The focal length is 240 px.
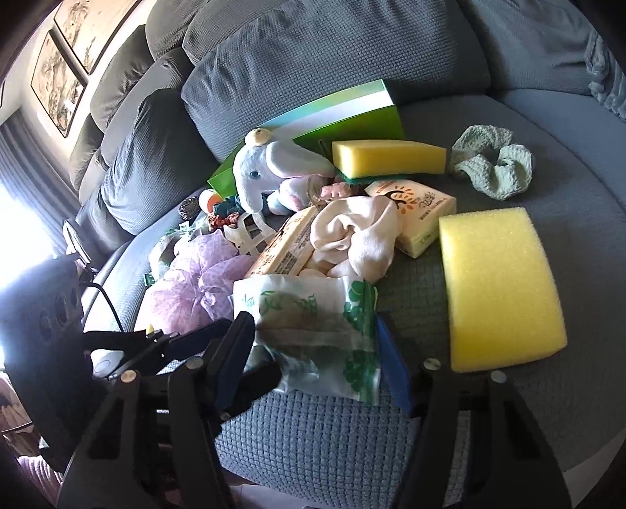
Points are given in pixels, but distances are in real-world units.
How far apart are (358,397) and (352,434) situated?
3.0 cm

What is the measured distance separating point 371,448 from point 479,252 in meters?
0.125

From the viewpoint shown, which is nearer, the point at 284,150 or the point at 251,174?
the point at 284,150

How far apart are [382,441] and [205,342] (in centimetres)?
13.8

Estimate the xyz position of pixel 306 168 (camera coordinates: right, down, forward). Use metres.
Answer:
(-0.007, -0.075, 0.202)

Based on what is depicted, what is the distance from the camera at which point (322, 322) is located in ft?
0.390

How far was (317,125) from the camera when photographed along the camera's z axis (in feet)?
1.372

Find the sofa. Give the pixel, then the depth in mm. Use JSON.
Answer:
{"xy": [313, 450], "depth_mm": 113}

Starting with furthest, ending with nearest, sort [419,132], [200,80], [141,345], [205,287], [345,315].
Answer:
[200,80], [419,132], [205,287], [141,345], [345,315]

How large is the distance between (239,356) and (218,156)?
576 mm

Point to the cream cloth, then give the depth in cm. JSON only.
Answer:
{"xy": [352, 234], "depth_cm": 15.4}

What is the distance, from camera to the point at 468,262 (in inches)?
4.29

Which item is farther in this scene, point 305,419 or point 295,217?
point 295,217

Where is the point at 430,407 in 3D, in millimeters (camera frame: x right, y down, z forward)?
(34, 44, 54)

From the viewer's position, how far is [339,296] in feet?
0.395

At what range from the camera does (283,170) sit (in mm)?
194

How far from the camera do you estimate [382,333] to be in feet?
0.334

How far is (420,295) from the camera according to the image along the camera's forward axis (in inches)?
5.52

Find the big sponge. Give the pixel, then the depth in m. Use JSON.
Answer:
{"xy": [501, 285], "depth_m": 0.093}

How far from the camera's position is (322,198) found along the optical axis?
0.197m
